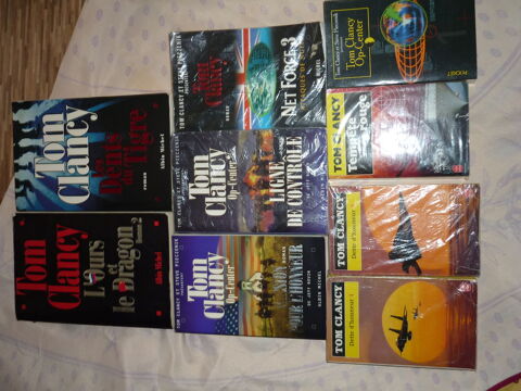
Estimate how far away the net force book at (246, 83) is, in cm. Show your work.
Edges: (172, 76), (325, 76)
Physical size ~ 20.5 cm
Size in pixels = 325 - 172 = 153 px
Focal length ~ 500 px
Distance = focal length * physical size / size in pixels = 500 * 20.5 / 153 = 67.0 cm
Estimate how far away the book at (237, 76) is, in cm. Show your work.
Edges: (171, 76), (325, 76)
Physical size ~ 20.5 cm
Size in pixels = 325 - 171 = 154 px
Distance = focal length * physical size / size in pixels = 500 * 20.5 / 154 = 66.6 cm
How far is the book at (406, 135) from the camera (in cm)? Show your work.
Edges: (326, 132), (468, 128)
Physical size ~ 17.9 cm
Size in pixels = sqrt((468 - 326)**2 + (132 - 128)**2) = 142 px
Distance = focal length * physical size / size in pixels = 500 * 17.9 / 142 = 63.0 cm
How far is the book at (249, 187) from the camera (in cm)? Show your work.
Edges: (172, 179), (327, 178)
Physical size ~ 20.9 cm
Size in pixels = sqrt((327 - 172)**2 + (179 - 178)**2) = 155 px
Distance = focal length * physical size / size in pixels = 500 * 20.9 / 155 = 67.4 cm
